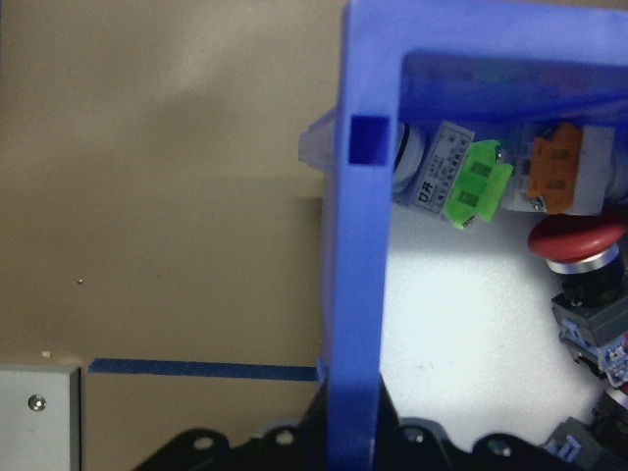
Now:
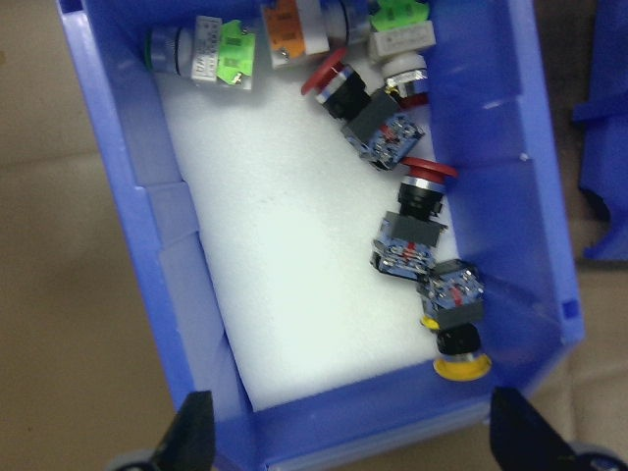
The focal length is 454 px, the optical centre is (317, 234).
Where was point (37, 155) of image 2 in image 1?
out of view
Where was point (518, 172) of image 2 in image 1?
out of view
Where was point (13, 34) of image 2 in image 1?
out of view
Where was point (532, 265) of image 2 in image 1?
out of view
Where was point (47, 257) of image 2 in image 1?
[156, 84]
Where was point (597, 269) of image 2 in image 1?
out of view
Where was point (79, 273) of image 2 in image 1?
[187, 112]
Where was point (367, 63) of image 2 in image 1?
out of view
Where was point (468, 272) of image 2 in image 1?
out of view
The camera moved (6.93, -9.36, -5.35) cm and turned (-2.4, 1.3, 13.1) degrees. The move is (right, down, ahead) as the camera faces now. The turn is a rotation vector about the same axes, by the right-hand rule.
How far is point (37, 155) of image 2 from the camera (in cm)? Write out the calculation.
Same point in image 1: out of view, so can't triangulate
Depth by eye: about 31.5 cm
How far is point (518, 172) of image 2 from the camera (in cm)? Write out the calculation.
Same point in image 1: out of view, so can't triangulate
Depth by eye: about 23.0 cm
